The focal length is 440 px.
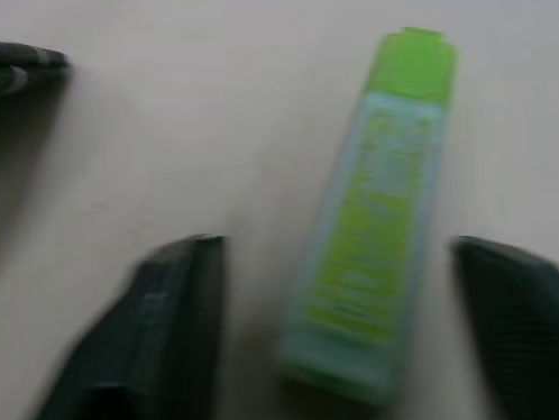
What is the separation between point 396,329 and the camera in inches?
3.13

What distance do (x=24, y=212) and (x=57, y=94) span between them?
0.05m

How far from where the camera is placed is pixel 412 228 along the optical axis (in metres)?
0.09

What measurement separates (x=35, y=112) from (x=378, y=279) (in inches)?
4.88

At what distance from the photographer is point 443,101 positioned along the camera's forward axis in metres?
0.11

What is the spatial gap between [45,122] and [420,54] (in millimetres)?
118

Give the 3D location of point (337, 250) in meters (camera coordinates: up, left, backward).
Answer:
(-0.008, -0.012, -0.088)

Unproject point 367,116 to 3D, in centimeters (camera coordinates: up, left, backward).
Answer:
(2.4, -2.2, -11.0)

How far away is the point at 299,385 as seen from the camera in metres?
0.09

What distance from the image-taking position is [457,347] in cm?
9.2

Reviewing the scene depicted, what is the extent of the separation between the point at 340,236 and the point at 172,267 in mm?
34

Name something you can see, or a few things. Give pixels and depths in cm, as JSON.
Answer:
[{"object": "chunky light-green highlighter", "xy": [372, 262], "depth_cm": 8.6}]

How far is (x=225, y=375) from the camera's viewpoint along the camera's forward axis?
0.09 m

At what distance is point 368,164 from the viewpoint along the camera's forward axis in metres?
0.10

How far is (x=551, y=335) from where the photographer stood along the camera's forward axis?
2.56 inches

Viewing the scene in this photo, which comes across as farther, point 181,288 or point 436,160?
point 436,160
